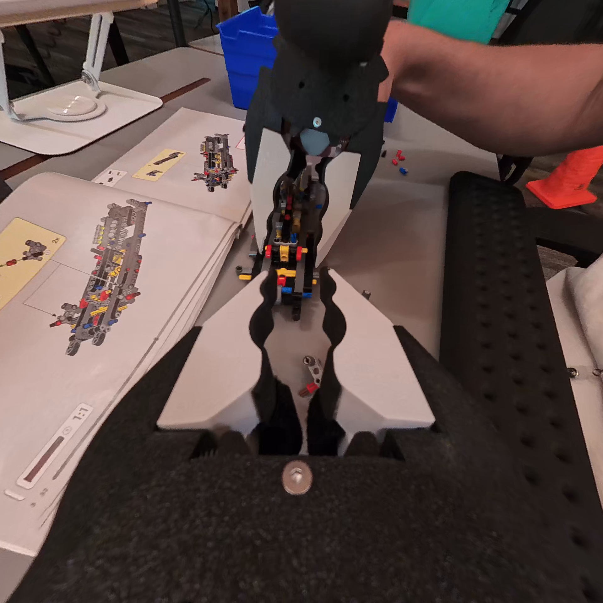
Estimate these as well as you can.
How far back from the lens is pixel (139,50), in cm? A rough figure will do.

~245 cm

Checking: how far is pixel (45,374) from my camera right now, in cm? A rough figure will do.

~18 cm

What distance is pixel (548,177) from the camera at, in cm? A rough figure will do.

~170 cm

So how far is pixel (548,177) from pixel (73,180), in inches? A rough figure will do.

~98 in

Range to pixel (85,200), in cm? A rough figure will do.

~24 cm

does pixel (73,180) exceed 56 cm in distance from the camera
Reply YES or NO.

NO

